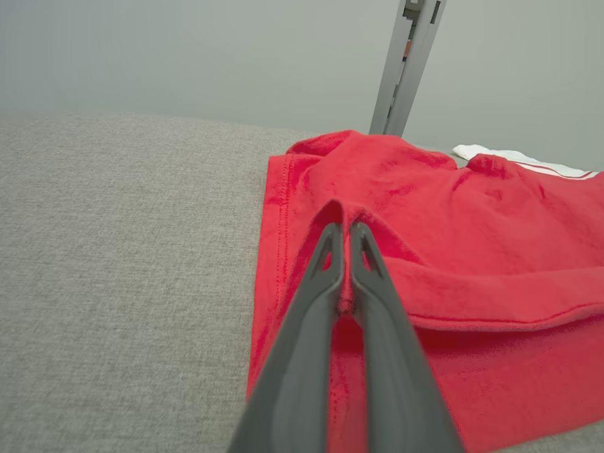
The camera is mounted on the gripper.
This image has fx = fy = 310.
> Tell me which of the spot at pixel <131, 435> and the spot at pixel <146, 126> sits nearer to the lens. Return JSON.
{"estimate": "spot at pixel <131, 435>"}
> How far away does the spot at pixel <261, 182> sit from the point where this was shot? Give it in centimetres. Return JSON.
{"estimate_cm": 24.4}
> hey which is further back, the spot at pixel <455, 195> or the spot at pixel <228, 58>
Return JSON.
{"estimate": "spot at pixel <228, 58>"}
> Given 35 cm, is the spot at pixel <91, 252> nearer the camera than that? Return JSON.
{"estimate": true}
